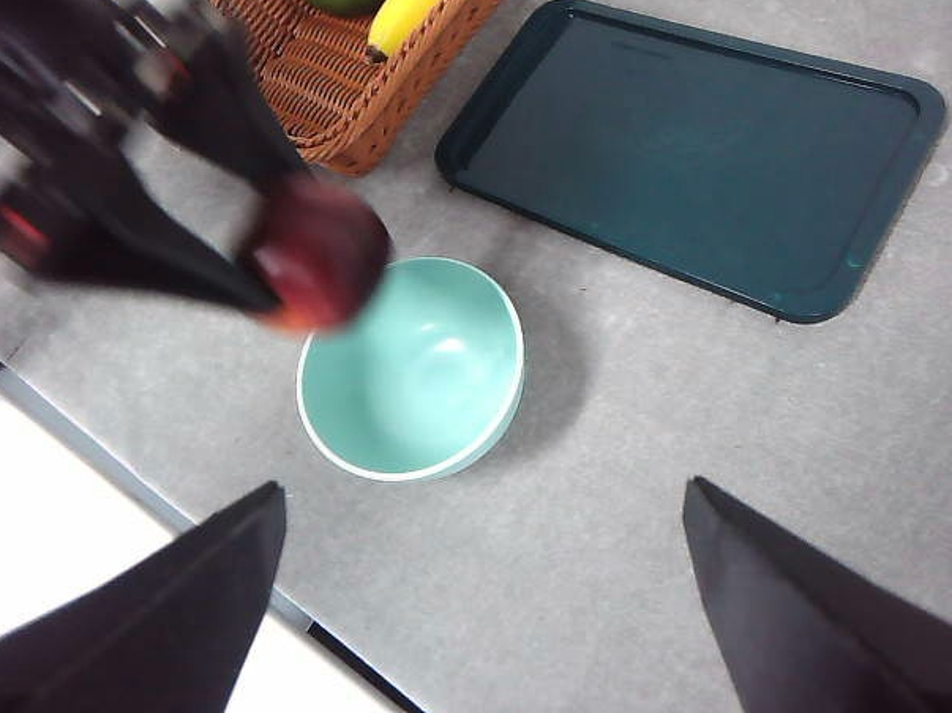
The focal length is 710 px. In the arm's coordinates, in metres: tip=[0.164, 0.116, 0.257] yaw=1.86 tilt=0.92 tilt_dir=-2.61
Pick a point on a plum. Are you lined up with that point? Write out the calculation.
Plum: at (318, 250)
Where the gripper would land if it went straight down: (644, 647)
Gap right in the image ≈ -0.075 m
Gap up in the image ≈ 0.105 m
Image right, in the arm's axes = (cos(yaw), sin(yaw)) = (cos(1.86), sin(1.86)) = (-0.285, 0.958)
Image up, in the arm's axes = (-sin(yaw), cos(yaw)) = (-0.958, -0.285)
Move = gap right · image right + gap up · image up = -0.075 · (-0.285, 0.958) + 0.105 · (-0.958, -0.285) = (-0.079, -0.102) m
Goal = tip + move = (0.164, 0.116) + (-0.079, -0.102) = (0.085, 0.014) m
Length of the move = √((-0.079)² + (-0.102)²) = 0.129 m
Lined up (within 0.02 m)? 0.129 ≥ 0.02, so no
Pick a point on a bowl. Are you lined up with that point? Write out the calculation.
Bowl: at (411, 374)
Where the gripper would land if it went straight down: (644, 647)
Gap right in the image ≈ -0.111 m
Gap up in the image ≈ 0.139 m
Image right, in the arm's axes = (cos(yaw), sin(yaw)) = (cos(1.86), sin(1.86)) = (-0.285, 0.958)
Image up, in the arm's axes = (-sin(yaw), cos(yaw)) = (-0.958, -0.285)
Move = gap right · image right + gap up · image up = -0.111 · (-0.285, 0.958) + 0.139 · (-0.958, -0.285) = (-0.102, -0.146) m
Goal = tip + move = (0.164, 0.116) + (-0.102, -0.146) = (0.062, -0.030) m
Length of the move = √((-0.102)² + (-0.146)²) = 0.178 m
Lined up (within 0.02 m)? 0.178 ≥ 0.02, so no
